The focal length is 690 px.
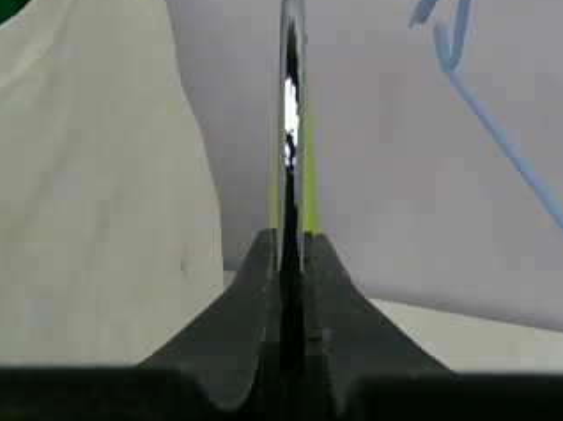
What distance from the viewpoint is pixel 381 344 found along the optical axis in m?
0.088

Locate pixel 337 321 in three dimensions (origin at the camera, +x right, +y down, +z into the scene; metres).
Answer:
(0.008, 0.015, 0.096)

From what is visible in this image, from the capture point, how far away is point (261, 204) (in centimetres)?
66.1

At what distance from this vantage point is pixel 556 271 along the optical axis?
623 millimetres

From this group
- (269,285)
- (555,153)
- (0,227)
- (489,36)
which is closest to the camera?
(269,285)

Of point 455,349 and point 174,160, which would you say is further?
point 455,349

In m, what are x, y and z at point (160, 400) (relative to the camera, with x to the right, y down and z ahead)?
(-0.006, 0.009, 0.034)

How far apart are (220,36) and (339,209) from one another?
0.198 metres

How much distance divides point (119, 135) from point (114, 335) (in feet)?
0.443

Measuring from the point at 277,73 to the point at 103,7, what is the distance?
183 mm

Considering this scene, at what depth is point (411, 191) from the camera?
60.1 centimetres

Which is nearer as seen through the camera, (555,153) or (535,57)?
(535,57)

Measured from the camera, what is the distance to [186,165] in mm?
537

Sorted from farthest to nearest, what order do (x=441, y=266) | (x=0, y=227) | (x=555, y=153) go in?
(x=441, y=266), (x=555, y=153), (x=0, y=227)

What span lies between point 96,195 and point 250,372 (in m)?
0.344

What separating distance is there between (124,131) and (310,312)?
35.9 cm

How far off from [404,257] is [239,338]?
58.7 cm

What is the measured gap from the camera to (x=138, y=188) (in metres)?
0.479

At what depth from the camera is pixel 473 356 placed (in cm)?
66.1

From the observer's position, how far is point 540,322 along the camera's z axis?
2.220ft

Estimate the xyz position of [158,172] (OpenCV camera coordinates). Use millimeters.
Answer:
(-89, -28, 504)

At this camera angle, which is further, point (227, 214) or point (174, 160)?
point (227, 214)

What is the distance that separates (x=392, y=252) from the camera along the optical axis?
66.1 centimetres
